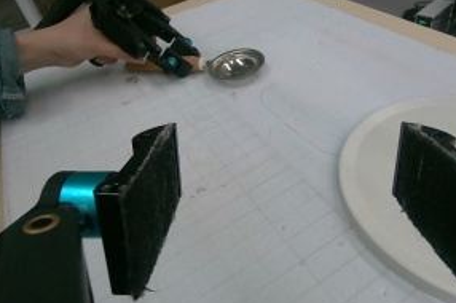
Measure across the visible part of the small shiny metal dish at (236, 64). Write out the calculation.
Real size ≈ 7.1 cm
Edges: (209, 73), (262, 56)
Size in the image = sqrt((262 - 209)^2 + (73 - 56)^2) = 56 px
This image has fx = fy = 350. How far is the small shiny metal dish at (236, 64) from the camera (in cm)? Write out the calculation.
Depth = focal length * real size / size in the image = 350 * 7.1 / 56 = 44.4 cm
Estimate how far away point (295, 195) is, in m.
0.288
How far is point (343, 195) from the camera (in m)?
0.268
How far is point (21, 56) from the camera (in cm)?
41.3
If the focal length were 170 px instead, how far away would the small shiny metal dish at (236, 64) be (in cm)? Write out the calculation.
Depth = focal length * real size / size in the image = 170 * 7.1 / 56 = 21.6 cm
